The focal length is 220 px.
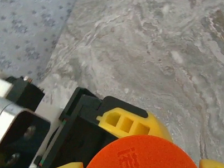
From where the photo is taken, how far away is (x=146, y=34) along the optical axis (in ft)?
1.39

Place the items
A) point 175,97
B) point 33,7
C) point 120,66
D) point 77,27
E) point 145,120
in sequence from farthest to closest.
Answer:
point 33,7 → point 77,27 → point 120,66 → point 175,97 → point 145,120

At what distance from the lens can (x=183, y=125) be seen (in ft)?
1.01

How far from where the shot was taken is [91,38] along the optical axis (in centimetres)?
55.8

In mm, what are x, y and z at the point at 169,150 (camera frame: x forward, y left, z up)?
(84, -23, -27)

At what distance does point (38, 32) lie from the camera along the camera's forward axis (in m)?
0.71

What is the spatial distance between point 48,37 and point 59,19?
7.0 cm

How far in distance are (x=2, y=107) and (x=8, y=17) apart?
23.94 inches

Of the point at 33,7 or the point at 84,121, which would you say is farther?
the point at 33,7

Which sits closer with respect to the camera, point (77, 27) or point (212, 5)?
point (212, 5)

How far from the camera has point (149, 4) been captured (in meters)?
0.45

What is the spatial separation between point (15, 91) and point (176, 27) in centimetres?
30.9

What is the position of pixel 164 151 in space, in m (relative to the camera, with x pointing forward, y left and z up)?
(0.084, -0.021, -0.027)

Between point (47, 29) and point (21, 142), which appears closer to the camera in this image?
point (21, 142)

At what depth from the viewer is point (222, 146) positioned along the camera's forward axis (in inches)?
10.22

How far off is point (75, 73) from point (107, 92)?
0.14 meters

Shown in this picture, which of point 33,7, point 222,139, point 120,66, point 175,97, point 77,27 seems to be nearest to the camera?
point 222,139

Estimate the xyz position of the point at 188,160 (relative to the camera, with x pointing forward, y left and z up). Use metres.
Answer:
(0.081, -0.030, -0.030)

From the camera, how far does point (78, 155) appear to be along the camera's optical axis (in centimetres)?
19.0

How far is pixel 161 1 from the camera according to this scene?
424 mm

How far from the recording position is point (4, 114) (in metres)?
0.13

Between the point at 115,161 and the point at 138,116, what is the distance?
8.1cm

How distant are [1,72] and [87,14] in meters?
0.50
